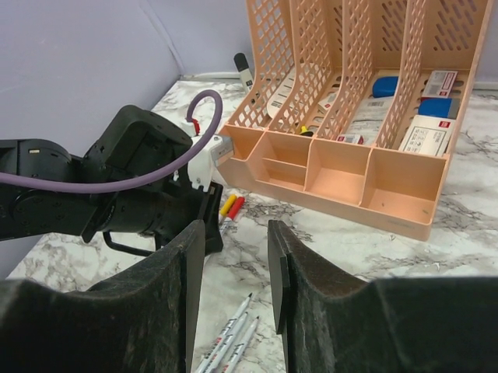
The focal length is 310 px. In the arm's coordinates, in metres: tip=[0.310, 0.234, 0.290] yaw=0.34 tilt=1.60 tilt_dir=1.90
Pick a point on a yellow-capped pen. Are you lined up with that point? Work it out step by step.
Yellow-capped pen: pixel (227, 206)
Going straight down, the gripper lands at: (325, 352)
Error right in the picture ≈ -0.119 m
Error up in the picture ≈ 0.229 m
Picture right, in the arm's axes = (cos(yaw), sin(yaw)) = (cos(0.34), sin(0.34)) = (0.943, 0.333)
Picture up, in the arm's axes = (-sin(yaw), cos(yaw)) = (-0.333, 0.943)
Move = error right · picture right + error up · picture up = -0.119 · (0.943, 0.333) + 0.229 · (-0.333, 0.943) = (-0.188, 0.176) m
Target = tip + move = (0.310, 0.234) + (-0.188, 0.176) = (0.122, 0.410) m
Distance to move = √((-0.188)² + 0.176²) = 0.258 m
Lined up (within 0.02 m)? 0.258 ≥ 0.02, so no
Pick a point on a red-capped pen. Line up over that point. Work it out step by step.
Red-capped pen: pixel (241, 200)
Going straight down, the gripper lands at: (325, 352)
Error right in the picture ≈ -0.093 m
Error up in the picture ≈ 0.234 m
Picture right, in the arm's axes = (cos(yaw), sin(yaw)) = (cos(0.34), sin(0.34)) = (0.943, 0.333)
Picture up, in the arm's axes = (-sin(yaw), cos(yaw)) = (-0.333, 0.943)
Move = error right · picture right + error up · picture up = -0.093 · (0.943, 0.333) + 0.234 · (-0.333, 0.943) = (-0.166, 0.190) m
Target = tip + move = (0.310, 0.234) + (-0.166, 0.190) = (0.144, 0.424) m
Distance to move = √((-0.166)² + 0.190²) = 0.252 m
Lined up before the move (within 0.02 m)? 0.252 ≥ 0.02, so no
